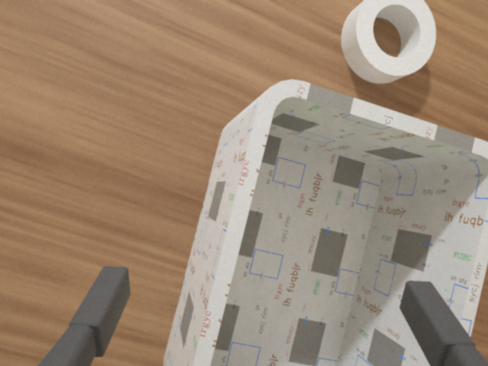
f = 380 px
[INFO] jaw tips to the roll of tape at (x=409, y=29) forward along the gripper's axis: 157 millimetres.
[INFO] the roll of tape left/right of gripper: Right.
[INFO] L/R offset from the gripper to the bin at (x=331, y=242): Right by 47 millimetres.
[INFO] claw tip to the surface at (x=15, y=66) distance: 181 millimetres.
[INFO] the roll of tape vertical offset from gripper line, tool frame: Up by 83 millimetres.
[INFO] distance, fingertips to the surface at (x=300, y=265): 110 millimetres.
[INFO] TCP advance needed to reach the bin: 102 millimetres.
